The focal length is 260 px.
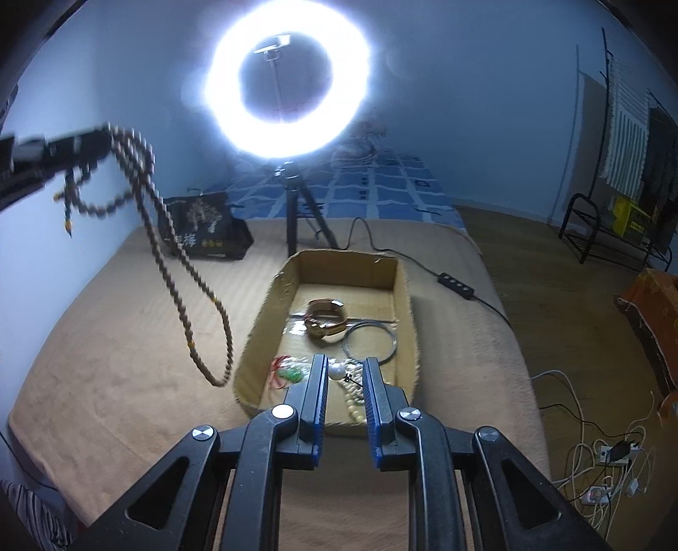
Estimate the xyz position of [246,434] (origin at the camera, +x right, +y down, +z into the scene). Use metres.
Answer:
(-0.028, 0.041, 0.065)

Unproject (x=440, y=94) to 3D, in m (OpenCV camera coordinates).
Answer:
(0.597, -1.202, 1.138)

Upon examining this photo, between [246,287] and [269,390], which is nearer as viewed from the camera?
[269,390]

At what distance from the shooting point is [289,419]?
0.240ft

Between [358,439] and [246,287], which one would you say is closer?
[358,439]

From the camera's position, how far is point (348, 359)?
318mm

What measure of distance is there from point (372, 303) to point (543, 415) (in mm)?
632

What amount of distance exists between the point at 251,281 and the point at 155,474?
431mm

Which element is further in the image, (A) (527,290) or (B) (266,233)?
(A) (527,290)

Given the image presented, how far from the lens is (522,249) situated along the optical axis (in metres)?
1.199

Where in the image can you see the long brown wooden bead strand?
(187,271)

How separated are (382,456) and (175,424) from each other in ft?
0.985

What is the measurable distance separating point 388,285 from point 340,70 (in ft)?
1.102

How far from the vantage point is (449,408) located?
0.872 ft

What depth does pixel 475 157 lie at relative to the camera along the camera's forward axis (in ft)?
4.493

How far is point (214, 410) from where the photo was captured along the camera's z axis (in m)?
0.264

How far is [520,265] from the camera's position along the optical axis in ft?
3.550

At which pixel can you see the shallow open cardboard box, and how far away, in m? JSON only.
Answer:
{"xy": [402, 275], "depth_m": 0.359}

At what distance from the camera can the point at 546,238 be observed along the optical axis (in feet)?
4.317
